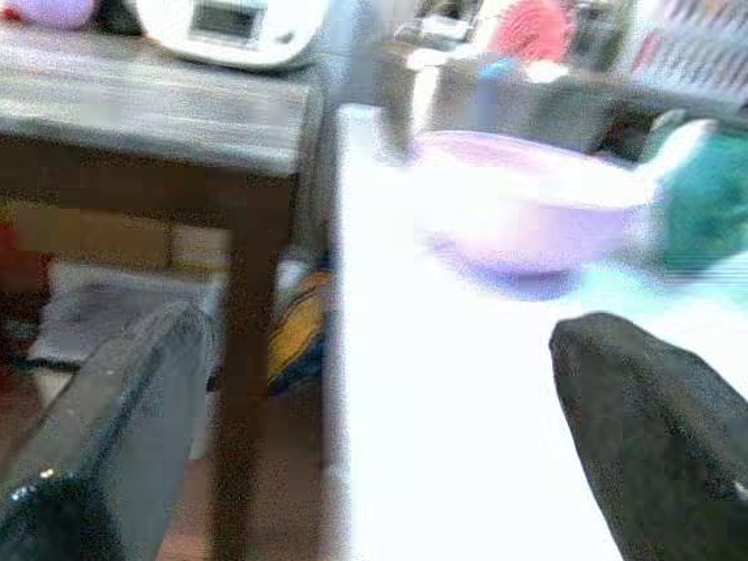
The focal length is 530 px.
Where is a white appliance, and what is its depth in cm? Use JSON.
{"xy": [235, 33], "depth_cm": 80.7}
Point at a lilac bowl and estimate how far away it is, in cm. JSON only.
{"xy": [508, 225], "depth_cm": 30.2}
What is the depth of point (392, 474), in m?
0.178
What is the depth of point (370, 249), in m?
0.336
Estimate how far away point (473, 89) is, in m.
0.483
